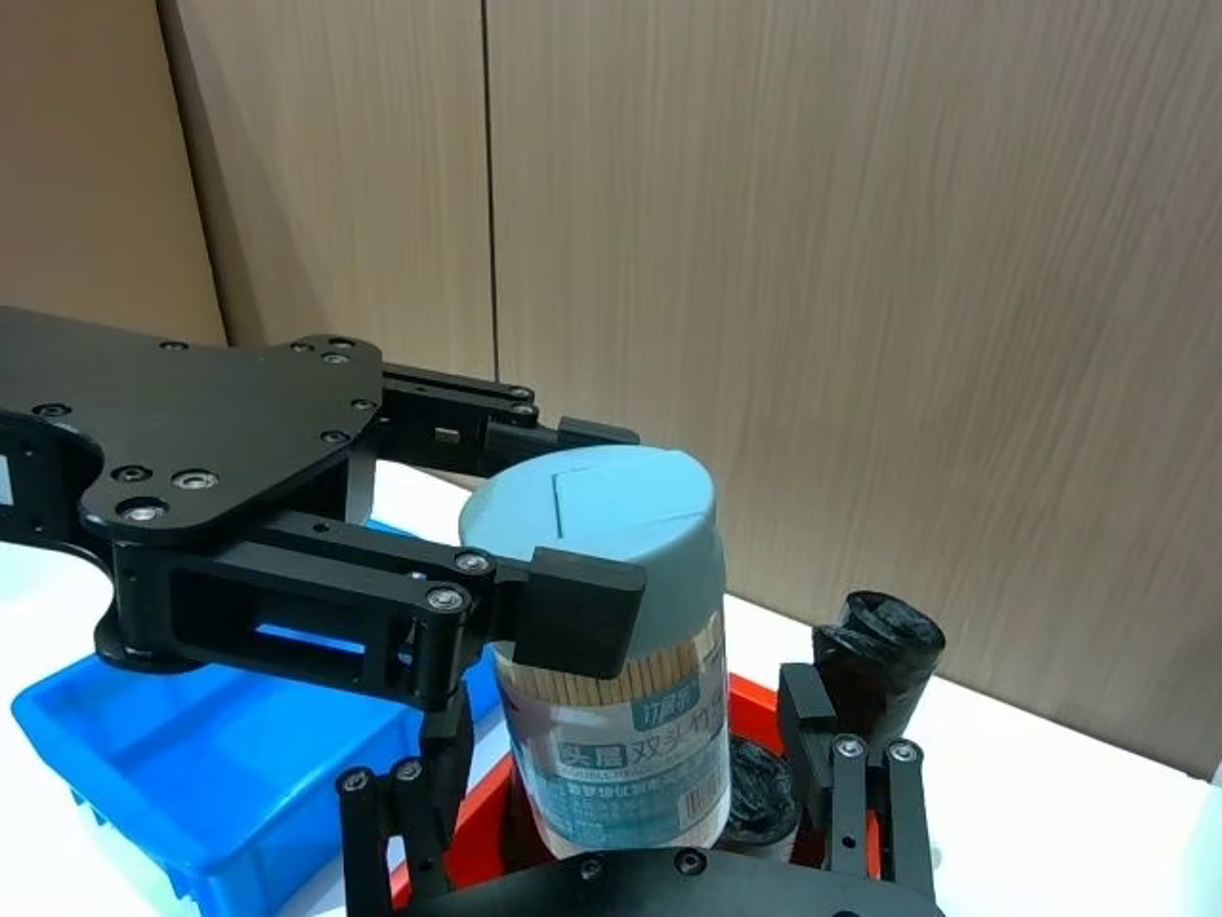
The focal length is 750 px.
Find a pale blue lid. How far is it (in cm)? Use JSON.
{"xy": [638, 505], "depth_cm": 13.6}
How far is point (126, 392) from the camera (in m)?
0.14
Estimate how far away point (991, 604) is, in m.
0.51
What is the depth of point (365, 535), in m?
0.13
